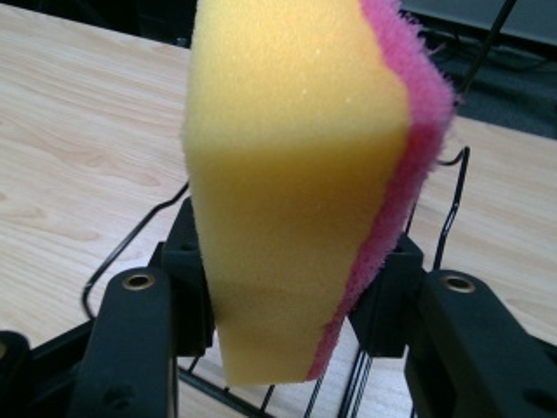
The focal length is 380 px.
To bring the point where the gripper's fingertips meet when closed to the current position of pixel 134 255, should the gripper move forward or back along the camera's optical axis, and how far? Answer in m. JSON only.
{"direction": "forward", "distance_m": 0.125}

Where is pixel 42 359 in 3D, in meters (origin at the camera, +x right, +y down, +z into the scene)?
(-0.040, 0.025, 0.060)

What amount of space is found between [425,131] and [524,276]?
262 mm

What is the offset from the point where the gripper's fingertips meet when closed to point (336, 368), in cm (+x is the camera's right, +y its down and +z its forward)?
(3.2, 7.8, 9.2)

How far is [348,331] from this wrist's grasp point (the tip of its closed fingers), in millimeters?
128

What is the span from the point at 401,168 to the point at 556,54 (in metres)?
2.04

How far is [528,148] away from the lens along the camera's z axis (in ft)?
1.09

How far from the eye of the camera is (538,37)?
1.32m

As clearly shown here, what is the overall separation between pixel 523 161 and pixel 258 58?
0.34 metres

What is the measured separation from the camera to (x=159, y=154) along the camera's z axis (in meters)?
0.30

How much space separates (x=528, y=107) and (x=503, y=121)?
152 mm

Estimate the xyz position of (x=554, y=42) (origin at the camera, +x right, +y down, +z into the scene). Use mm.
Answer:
(898, -545, 1317)

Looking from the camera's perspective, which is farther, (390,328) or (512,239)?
(512,239)

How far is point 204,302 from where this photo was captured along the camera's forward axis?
77 mm

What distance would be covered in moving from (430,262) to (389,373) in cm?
8.1

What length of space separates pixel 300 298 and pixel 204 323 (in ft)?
0.08

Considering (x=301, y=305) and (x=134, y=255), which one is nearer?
(x=301, y=305)

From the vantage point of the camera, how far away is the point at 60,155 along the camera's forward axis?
0.942ft

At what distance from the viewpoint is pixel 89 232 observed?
9.64 inches

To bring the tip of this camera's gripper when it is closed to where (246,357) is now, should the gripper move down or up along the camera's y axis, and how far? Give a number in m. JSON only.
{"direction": "down", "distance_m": 0.029}

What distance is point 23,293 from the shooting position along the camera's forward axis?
214mm

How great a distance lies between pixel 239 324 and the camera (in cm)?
7.5

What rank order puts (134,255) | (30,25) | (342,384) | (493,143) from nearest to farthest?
(342,384) < (134,255) < (493,143) < (30,25)

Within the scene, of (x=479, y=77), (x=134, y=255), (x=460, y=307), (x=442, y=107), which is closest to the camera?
(x=442, y=107)

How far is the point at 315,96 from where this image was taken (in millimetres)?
38

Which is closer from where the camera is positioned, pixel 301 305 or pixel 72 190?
pixel 301 305

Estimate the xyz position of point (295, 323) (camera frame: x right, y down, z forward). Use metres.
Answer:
(0.003, 0.022, 0.074)
